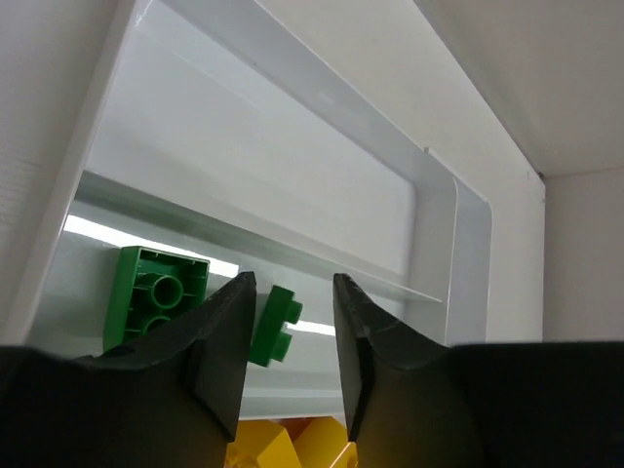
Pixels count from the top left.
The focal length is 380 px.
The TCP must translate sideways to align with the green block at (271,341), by 15 mm left.
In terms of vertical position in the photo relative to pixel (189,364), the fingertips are further up.
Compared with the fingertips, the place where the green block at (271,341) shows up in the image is lower.
